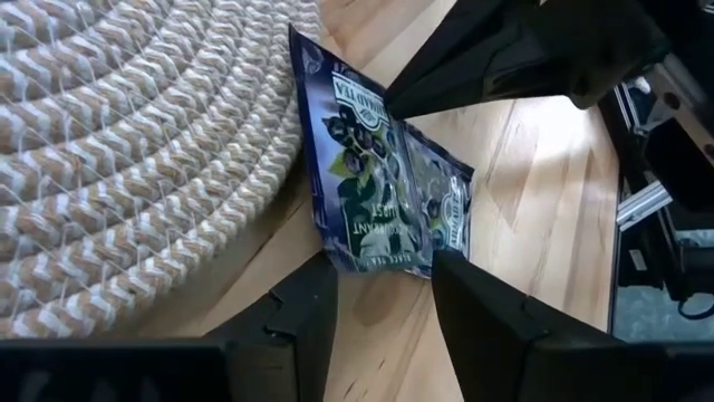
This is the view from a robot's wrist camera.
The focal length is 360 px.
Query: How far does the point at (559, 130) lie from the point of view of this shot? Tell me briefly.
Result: Its depth is about 319 millimetres.
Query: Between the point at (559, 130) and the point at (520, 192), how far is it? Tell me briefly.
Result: I'd say 119 millimetres.
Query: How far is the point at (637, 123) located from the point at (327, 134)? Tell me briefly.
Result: Estimated: 497 millimetres.
